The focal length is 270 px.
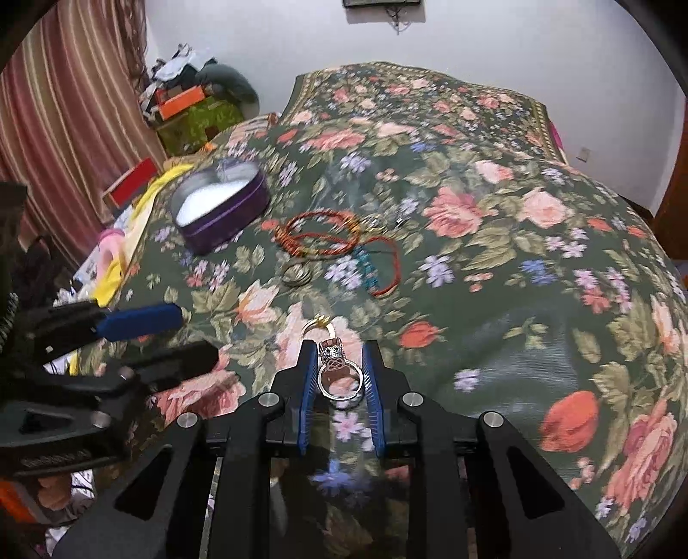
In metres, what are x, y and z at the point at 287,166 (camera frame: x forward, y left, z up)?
(0.261, 0.051, 0.126)

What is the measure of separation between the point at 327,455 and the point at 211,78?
179.2 cm

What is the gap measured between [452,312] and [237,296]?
135 millimetres

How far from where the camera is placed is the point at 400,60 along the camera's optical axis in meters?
1.01

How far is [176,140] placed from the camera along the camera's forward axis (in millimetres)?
1303

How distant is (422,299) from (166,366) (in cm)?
13.7

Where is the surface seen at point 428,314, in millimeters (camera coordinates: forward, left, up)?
(133, -49, -16)

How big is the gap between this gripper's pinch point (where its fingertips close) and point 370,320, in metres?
0.03

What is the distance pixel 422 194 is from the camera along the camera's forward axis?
0.664 ft

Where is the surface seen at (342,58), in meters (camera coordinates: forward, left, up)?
(1.089, -0.039, 1.267)

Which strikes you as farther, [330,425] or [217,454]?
[330,425]

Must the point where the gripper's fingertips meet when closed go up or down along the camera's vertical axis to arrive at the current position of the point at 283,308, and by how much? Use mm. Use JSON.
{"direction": "up", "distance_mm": 22}

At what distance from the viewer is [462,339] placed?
0.11 meters

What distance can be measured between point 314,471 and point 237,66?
1976 mm

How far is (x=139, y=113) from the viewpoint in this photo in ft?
3.66

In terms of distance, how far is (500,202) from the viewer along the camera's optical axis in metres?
0.17

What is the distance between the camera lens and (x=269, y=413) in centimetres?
7.1

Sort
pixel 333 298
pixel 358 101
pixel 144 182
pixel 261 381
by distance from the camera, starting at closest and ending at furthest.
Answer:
1. pixel 261 381
2. pixel 333 298
3. pixel 358 101
4. pixel 144 182

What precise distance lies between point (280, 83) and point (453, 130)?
4.851ft

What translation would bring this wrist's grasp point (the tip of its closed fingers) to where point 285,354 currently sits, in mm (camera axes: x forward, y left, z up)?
(13, 29, -3)

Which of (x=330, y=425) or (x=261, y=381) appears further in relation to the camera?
(x=261, y=381)

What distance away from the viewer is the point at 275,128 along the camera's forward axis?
351 millimetres

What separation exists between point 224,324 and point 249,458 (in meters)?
0.12

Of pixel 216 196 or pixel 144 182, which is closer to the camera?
pixel 216 196

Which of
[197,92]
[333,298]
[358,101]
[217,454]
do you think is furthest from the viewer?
[197,92]

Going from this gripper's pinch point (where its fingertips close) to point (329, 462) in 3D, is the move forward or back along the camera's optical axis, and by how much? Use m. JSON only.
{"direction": "back", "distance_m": 0.035}

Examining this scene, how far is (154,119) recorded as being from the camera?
1134 millimetres
